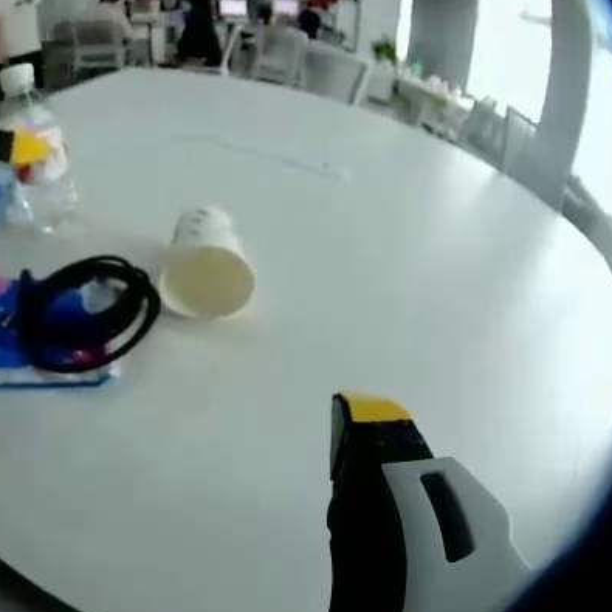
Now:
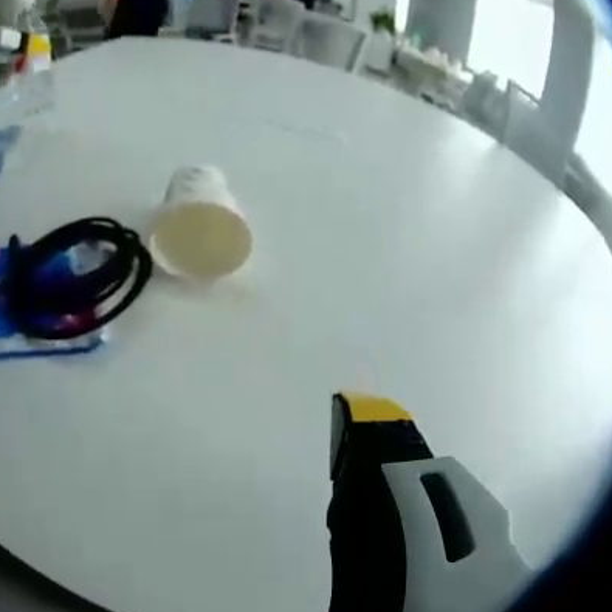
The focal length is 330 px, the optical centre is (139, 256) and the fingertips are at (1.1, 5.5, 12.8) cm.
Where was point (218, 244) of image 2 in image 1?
[223, 286]
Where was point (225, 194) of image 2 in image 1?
[230, 236]
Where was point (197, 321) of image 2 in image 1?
[203, 358]
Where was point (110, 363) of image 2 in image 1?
[121, 395]
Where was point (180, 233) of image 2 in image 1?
[187, 275]
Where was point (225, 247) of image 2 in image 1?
[229, 289]
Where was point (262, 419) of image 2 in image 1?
[265, 445]
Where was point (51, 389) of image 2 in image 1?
[62, 419]
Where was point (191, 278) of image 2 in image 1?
[198, 317]
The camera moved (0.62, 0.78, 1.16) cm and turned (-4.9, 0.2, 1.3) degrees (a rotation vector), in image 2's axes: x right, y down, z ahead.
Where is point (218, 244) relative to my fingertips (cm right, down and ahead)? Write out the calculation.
Match in image 1: (223, 286)
Lens distortion: too large to triangulate
Estimated depth ≈ 22.0 cm
Right of the camera ≈ 5.4 cm
Down from the camera ≈ -0.9 cm
Offset = (right, down, depth) − fingertips = (5.4, -0.9, 22.0) − (1.1, 5.5, 12.8) = (4.3, -6.4, 9.2) cm
Would the fingertips close on that exact spot? no
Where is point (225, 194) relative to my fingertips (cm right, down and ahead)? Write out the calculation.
Match in image 1: (230, 236)
Lens distortion: too large to triangulate
Estimated depth ≈ 22.2 cm
Right of the camera ≈ 6.0 cm
Down from the camera ≈ -4.3 cm
Offset = (right, down, depth) − fingertips = (6.0, -4.3, 22.2) − (1.1, 5.5, 12.8) = (4.9, -9.8, 9.4) cm
Would the fingertips close on that exact spot? no
